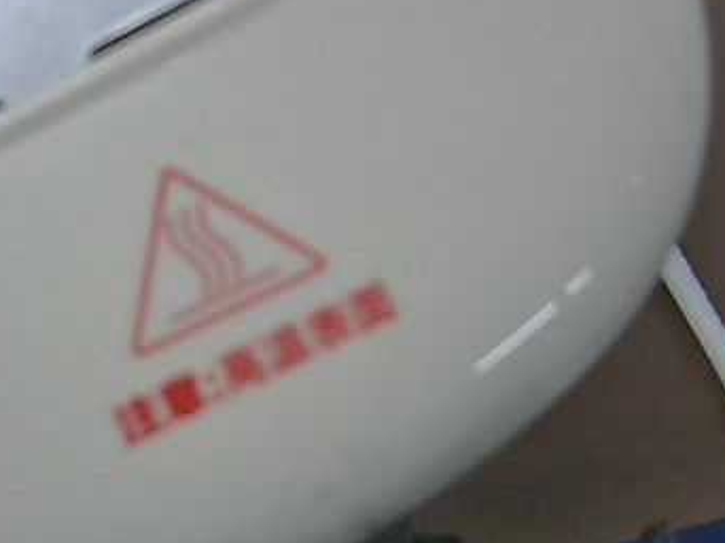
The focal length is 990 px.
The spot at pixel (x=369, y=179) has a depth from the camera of 89 millimeters.
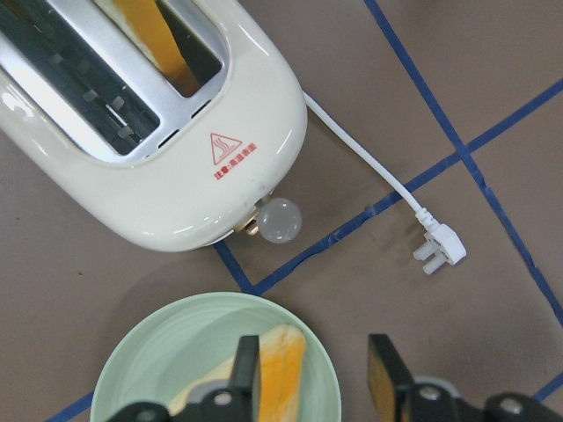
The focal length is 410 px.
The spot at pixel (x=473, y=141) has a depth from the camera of 385 millimeters.
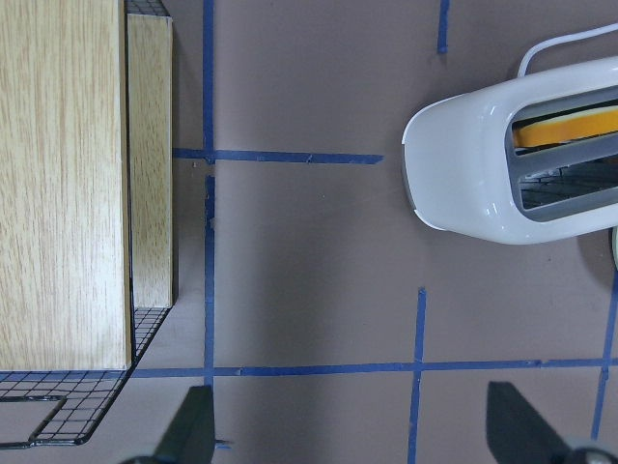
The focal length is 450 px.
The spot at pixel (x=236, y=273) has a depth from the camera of 485 millimeters.
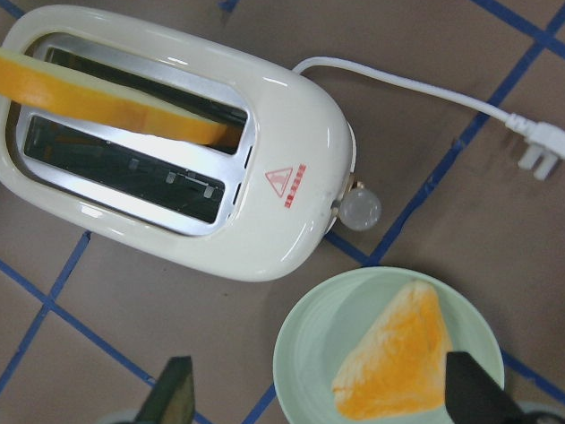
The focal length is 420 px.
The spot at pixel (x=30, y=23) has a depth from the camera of 239 millimeters.
